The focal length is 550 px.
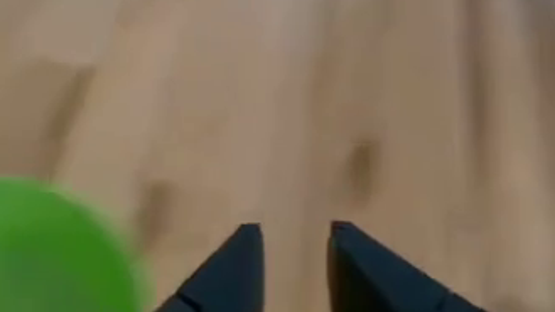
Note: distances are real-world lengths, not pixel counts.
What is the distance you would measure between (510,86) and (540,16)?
3.33 inches

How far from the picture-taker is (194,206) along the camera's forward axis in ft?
0.89

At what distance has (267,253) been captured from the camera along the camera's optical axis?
10.52 inches

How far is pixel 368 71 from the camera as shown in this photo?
1.122ft

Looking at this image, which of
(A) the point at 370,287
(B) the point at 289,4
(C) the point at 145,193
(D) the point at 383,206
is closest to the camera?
(A) the point at 370,287

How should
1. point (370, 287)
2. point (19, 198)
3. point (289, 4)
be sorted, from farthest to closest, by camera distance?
point (289, 4)
point (19, 198)
point (370, 287)

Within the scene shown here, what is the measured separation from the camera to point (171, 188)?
0.27m

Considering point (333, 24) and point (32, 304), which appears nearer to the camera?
point (32, 304)

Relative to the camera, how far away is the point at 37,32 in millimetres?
296

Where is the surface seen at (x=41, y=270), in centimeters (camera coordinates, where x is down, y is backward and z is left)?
(4.9, -22.9, 10.2)

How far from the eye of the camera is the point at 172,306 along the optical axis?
0.227 feet

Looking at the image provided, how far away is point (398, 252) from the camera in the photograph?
0.29m

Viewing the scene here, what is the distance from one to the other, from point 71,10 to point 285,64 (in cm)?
12.9

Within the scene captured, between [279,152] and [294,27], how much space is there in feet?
0.31

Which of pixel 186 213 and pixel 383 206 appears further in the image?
pixel 383 206

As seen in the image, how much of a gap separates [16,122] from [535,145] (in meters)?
0.30

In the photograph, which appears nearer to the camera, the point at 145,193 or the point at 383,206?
the point at 145,193

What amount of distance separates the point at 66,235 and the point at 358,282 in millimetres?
171

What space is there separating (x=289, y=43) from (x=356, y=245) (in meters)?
0.26

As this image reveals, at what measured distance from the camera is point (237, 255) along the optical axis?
3.45 inches

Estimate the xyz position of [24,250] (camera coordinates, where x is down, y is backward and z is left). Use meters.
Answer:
(0.040, -0.227, 0.109)

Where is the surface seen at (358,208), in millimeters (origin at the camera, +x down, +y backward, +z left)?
(28, -293, -43)

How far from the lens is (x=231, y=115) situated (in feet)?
0.99
